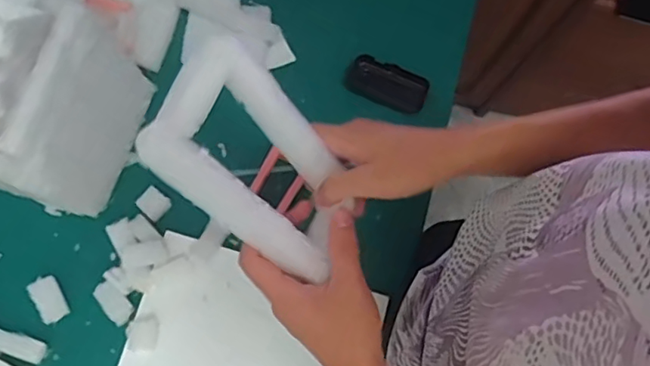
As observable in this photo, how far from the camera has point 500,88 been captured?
1.46m

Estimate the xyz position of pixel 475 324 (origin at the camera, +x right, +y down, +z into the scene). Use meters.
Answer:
(0.104, 0.098, 0.399)

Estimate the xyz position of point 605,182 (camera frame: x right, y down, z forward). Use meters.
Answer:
(0.152, 0.000, 0.313)

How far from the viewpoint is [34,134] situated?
1.778ft

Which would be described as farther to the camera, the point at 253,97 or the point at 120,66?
the point at 120,66

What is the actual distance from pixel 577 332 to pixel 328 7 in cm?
64.9

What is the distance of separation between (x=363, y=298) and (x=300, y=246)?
60mm

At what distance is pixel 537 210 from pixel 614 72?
3.455ft

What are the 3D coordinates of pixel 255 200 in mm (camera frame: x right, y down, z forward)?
(-49, 12, 395)

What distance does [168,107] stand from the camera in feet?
1.22

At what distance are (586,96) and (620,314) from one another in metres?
1.28

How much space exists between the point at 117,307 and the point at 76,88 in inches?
11.16

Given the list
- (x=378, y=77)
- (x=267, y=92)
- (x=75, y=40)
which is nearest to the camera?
(x=267, y=92)

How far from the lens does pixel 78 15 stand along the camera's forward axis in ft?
1.89

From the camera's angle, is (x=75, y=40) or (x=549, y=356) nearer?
(x=549, y=356)

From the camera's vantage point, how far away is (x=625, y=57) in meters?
1.19

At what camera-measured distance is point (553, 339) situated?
0.30m

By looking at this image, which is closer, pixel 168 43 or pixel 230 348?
pixel 230 348

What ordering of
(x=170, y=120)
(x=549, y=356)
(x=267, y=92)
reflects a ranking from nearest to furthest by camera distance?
(x=549, y=356)
(x=170, y=120)
(x=267, y=92)

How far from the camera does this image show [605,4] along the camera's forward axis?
1.03 metres

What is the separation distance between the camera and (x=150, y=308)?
0.70 m

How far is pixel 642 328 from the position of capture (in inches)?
9.67

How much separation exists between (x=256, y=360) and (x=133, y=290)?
17.7cm
